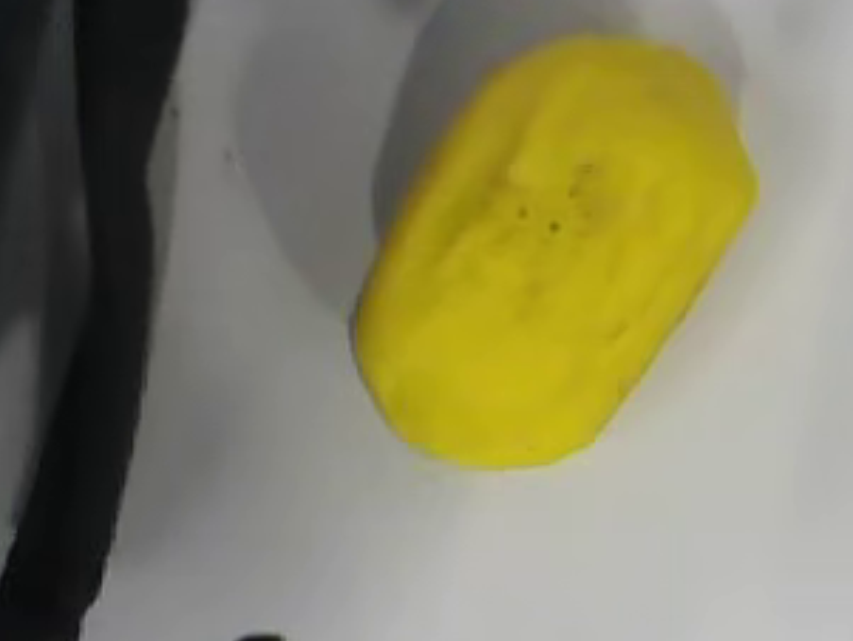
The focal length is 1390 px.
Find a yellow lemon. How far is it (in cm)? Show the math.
Position in the image: (579, 202)
Edges: (423, 447), (675, 53)
Size in the image = sqrt((675 - 423)**2 + (447 - 53)**2) = 468 px
Physical size ~ 6.6 cm
Distance from the camera = focal length * physical size / size in the image = 1390 * 6.6 / 468 = 19.6 cm
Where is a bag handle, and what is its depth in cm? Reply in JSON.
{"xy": [69, 494], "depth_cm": 23.6}
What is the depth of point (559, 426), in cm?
19.6
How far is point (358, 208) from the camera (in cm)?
23.5
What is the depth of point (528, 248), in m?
0.185
